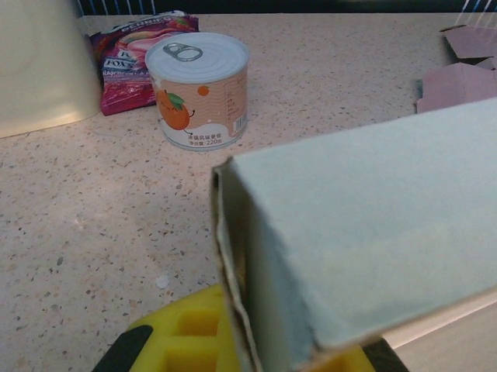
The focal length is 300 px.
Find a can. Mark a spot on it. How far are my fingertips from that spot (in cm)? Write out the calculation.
Where the fingertips would meet: at (252, 296), depth: about 9.3 cm
Can: at (197, 69), depth: about 21.2 cm
Ahead = object depth - fingertip depth = 21.2 - 9.3 = 11.9 cm
Right of the fingertips: about -3.7 cm
Down from the fingertips: about -11.6 cm
Total distance = sqrt(ahead^2 + right^2 + down^2) = sqrt(11.9^2 + (-3.7)^2 + (-11.6)^2) = 17.0 cm
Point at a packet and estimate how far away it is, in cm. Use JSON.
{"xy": [119, 48], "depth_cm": 28.9}
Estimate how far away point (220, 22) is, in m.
0.427
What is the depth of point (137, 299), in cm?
16.1
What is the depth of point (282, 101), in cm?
29.2
